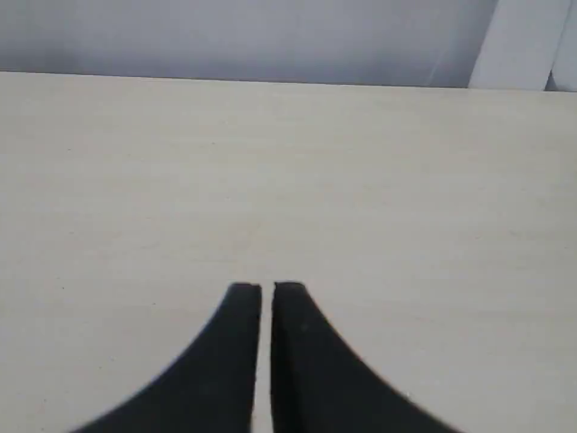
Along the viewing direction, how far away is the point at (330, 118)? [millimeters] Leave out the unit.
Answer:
604
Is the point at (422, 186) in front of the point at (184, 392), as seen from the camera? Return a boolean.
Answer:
false
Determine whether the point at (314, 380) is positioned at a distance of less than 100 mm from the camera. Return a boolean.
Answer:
true
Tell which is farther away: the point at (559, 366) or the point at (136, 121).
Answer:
point at (136, 121)
